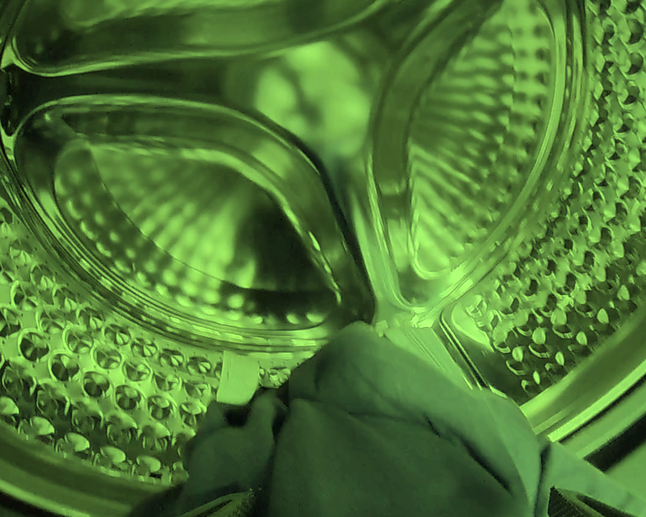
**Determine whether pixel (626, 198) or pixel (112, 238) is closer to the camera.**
pixel (626, 198)

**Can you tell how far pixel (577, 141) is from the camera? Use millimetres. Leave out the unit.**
222

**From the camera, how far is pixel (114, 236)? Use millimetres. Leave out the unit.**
247

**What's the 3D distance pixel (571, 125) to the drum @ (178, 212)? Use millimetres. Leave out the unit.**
340

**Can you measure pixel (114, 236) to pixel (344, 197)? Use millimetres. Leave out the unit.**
190

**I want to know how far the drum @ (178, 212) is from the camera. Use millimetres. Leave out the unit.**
254

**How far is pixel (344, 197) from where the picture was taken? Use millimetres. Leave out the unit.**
261

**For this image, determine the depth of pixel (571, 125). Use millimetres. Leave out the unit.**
224

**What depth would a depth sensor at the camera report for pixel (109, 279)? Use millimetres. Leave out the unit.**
243

